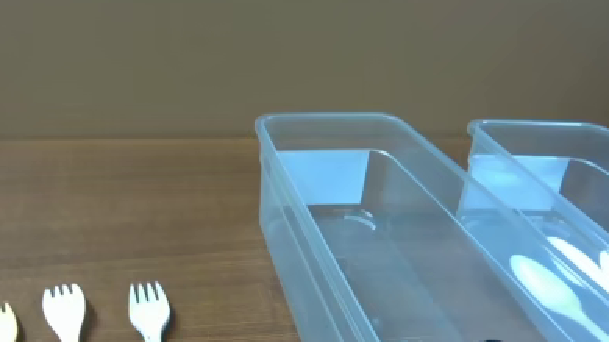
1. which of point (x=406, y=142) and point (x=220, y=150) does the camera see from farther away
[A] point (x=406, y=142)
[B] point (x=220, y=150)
B
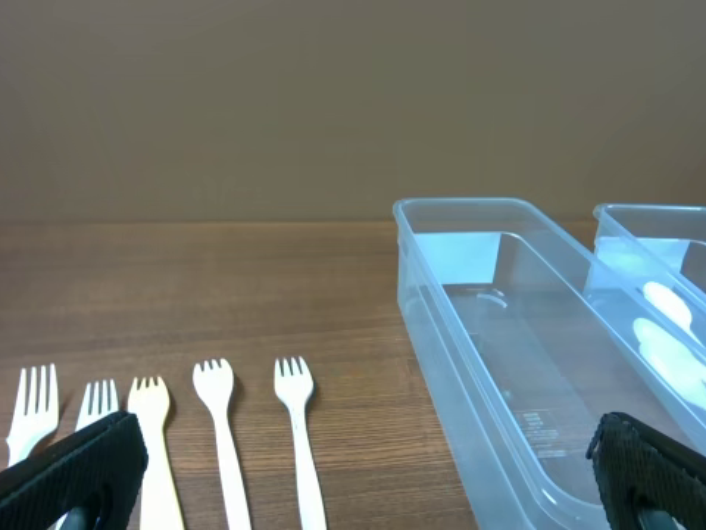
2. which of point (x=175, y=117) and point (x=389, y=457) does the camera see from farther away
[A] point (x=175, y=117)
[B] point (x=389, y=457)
A
